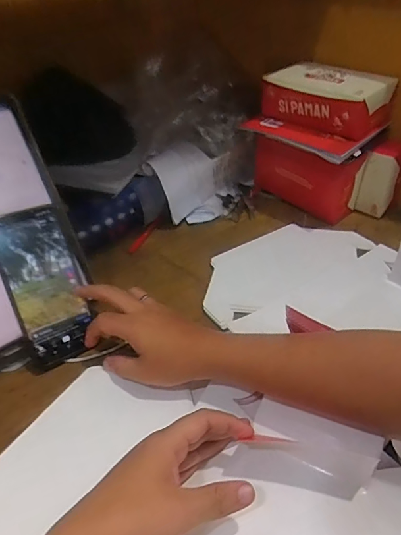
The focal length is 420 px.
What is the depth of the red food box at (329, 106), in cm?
65.4
